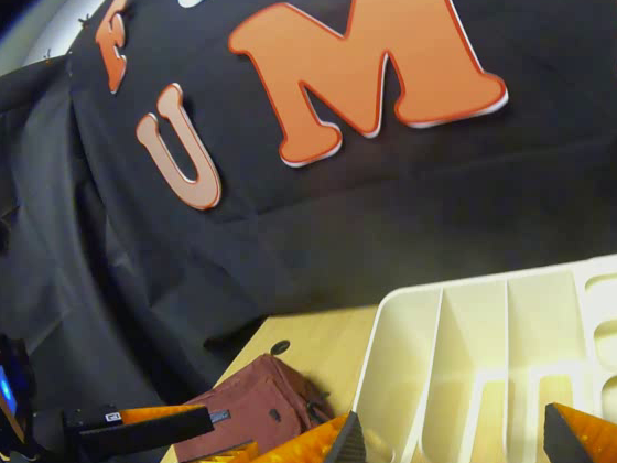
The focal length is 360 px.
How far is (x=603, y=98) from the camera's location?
0.294m

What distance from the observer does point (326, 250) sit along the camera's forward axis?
68.0 centimetres

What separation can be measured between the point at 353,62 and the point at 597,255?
1.705ft

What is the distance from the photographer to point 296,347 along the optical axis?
0.761 metres

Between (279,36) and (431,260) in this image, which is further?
(431,260)

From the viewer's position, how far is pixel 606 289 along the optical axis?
0.253m

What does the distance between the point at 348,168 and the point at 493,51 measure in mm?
283

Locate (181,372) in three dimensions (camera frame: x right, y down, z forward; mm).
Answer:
(-416, 441, 951)

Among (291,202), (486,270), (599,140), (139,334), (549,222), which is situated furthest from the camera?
(139,334)

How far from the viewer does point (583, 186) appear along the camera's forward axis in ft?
1.246

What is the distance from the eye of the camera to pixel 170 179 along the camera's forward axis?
796 millimetres

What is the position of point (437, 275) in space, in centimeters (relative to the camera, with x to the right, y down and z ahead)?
(23.1, 8.8, 60.3)

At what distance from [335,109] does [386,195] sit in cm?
17.0

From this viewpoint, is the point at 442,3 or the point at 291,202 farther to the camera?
the point at 291,202

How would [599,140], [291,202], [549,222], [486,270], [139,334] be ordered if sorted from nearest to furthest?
1. [599,140]
2. [549,222]
3. [486,270]
4. [291,202]
5. [139,334]

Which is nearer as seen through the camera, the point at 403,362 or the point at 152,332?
the point at 403,362

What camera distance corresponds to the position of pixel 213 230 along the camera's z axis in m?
0.823

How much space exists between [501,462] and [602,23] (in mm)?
606

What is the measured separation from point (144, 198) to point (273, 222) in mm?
469

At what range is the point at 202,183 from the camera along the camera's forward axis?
72.9 cm

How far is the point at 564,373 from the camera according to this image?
0.336 meters

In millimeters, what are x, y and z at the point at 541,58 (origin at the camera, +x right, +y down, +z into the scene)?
(247, -248, 311)

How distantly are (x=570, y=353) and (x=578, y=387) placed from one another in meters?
0.056
